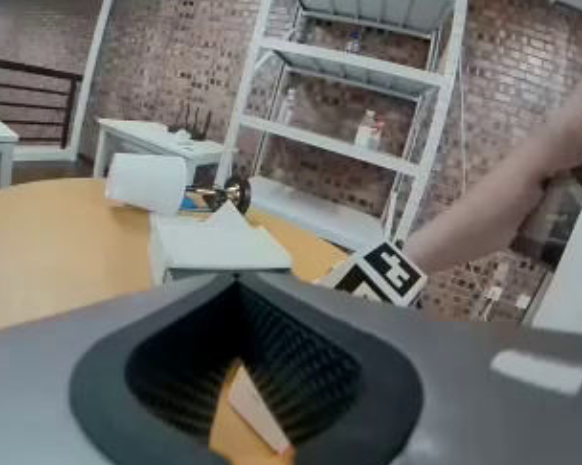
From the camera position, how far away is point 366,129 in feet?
4.77

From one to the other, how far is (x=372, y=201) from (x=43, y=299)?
76.20 inches

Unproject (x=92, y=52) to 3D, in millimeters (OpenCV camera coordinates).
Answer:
(-1949, -1691, 2025)

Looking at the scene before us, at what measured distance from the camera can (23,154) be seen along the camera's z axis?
1.89m

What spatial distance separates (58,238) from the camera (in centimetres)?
46.5

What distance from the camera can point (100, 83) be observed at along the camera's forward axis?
2197 millimetres

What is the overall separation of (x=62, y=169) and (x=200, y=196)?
2213mm

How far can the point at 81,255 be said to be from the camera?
466mm

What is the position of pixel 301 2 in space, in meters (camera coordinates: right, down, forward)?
(0.142, -1.505, 1.547)

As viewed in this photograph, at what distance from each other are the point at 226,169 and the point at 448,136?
4.725 ft

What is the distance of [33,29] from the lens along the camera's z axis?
218.6 centimetres

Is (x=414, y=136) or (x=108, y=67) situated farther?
(x=108, y=67)

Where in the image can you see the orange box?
(255, 454)

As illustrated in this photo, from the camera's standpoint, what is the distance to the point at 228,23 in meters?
1.82

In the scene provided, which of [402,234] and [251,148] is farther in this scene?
[251,148]

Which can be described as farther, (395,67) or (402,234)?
(402,234)

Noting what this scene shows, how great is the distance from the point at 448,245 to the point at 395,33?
1970 mm

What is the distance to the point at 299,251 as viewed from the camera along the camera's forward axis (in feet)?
2.83
